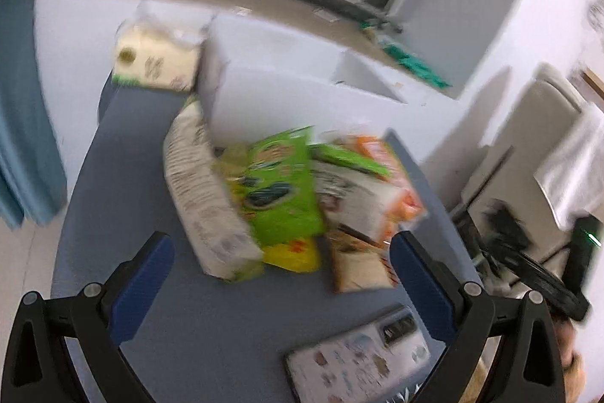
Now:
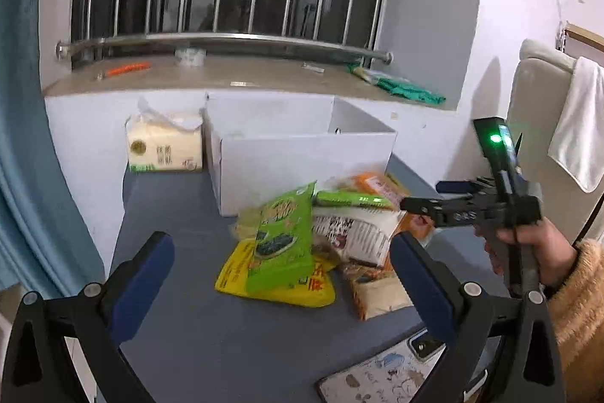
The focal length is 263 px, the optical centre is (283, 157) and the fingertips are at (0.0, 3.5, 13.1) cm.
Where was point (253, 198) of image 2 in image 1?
[244, 133]
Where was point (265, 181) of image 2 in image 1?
[261, 116]
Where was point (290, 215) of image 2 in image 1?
[283, 162]
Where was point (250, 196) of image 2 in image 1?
[241, 130]
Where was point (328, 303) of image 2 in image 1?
[309, 270]
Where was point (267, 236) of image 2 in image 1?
[259, 183]
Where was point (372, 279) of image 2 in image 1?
[354, 251]
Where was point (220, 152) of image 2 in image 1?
[219, 77]
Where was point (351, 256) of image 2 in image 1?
[342, 222]
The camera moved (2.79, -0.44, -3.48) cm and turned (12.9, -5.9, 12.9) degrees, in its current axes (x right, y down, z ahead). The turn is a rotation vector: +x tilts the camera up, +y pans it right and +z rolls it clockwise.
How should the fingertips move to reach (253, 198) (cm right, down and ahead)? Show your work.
In image 1: (244, 133)
Lens distortion: small
Corrected for the turn = (244, 133) rotated by (-12.9, 5.9, -12.9) degrees = (273, 198)
Shift in x = 273 − 253 = 20 px
Pixels from centre = 273 − 283 = -10 px
Depth = (focal length × move right − pixels from centre × move ahead) ÷ shift = (263 × 2.79 − (-10) × (-3.48)) ÷ 20 = (733.77 − 34.8) ÷ 20 = 698.97 ÷ 20 = 34.9 cm
Right of the camera = (x − centre x) × depth ÷ focal length = (253 − 283) × 34.9 ÷ 263 = -4.0 cm
Down from the camera = (y − centre y) × depth ÷ focal length = (198 − 157) × 34.9 ÷ 263 = 5.4 cm
From the fingertips = (right, down, depth) − fingertips = (-4.0, 5.4, 34.9) − (0.0, 3.5, 13.1) = (-4.0, 1.9, 21.8) cm
Between the fingers? no
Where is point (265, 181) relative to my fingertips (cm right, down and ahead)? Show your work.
In image 1: (261, 116)
Lens distortion: small
Corrected for the turn = (261, 116) rotated by (-12.9, 5.9, -12.9) degrees = (286, 178)
Shift in x = 286 − 265 = 21 px
Pixels from centre = 286 − 283 = 3 px
Depth = (focal length × move right − pixels from centre × move ahead) ÷ shift = (263 × 2.79 − 3 × (-3.48)) ÷ 21 = (733.77 − (-10.44)) ÷ 21 = 744.21 ÷ 21 = 35.4 cm
Right of the camera = (x − centre x) × depth ÷ focal length = (265 − 283) × 35.4 ÷ 263 = -2.4 cm
Down from the camera = (y − centre y) × depth ÷ focal length = (181 − 157) × 35.4 ÷ 263 = 3.2 cm
From the fingertips = (right, down, depth) − fingertips = (-2.4, 3.2, 35.4) − (0.0, 3.5, 13.1) = (-2.4, -0.3, 22.3) cm
Between the fingers? no
